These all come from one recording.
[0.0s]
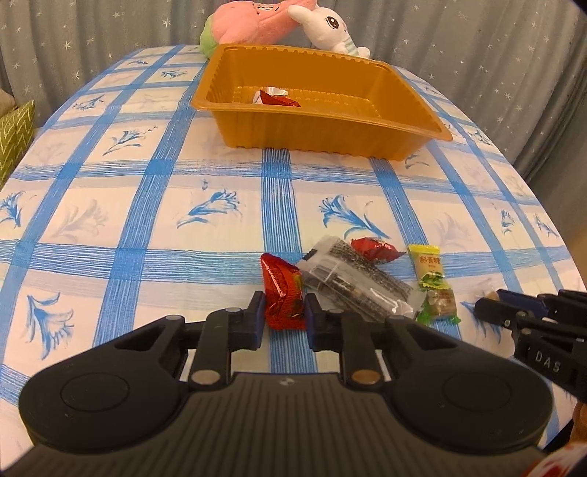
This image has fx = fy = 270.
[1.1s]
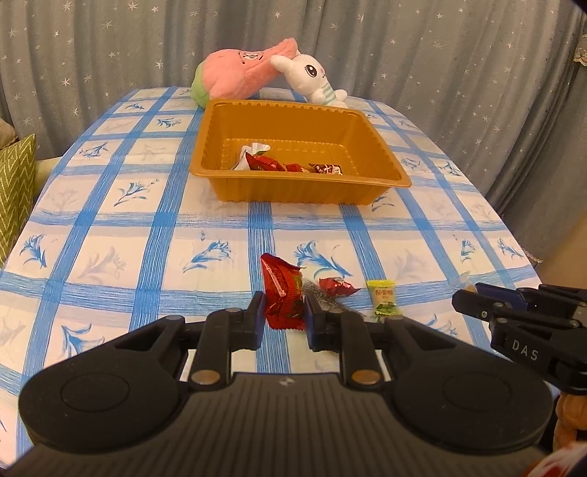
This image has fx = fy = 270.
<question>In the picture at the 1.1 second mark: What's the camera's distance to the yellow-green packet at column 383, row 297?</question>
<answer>The camera is separated from the yellow-green packet at column 383, row 297 by 10.1 in.</answer>
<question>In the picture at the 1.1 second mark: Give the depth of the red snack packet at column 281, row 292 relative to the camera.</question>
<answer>The distance between the camera and the red snack packet at column 281, row 292 comes out to 5.8 in.</answer>
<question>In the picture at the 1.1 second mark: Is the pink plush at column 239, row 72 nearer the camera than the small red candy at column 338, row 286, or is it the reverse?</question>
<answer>Out of the pink plush at column 239, row 72 and the small red candy at column 338, row 286, closest to the camera is the small red candy.</answer>
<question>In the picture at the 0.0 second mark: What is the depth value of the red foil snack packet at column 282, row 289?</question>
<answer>The red foil snack packet at column 282, row 289 lies at roughly 5.9 in from the camera.</answer>
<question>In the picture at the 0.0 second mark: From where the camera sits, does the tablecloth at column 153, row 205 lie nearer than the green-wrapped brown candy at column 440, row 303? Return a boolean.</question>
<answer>false</answer>
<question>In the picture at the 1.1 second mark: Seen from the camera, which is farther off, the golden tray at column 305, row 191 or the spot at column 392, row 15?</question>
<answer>For the golden tray at column 305, row 191 versus the spot at column 392, row 15, the deeper object is the spot at column 392, row 15.</answer>
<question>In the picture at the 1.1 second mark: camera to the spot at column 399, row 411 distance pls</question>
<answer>The picture puts the spot at column 399, row 411 at a depth of 1.8 in.</answer>
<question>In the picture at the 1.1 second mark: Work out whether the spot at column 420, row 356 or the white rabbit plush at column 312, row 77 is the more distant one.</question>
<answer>Of the spot at column 420, row 356 and the white rabbit plush at column 312, row 77, the more remote from the camera is the white rabbit plush at column 312, row 77.</answer>
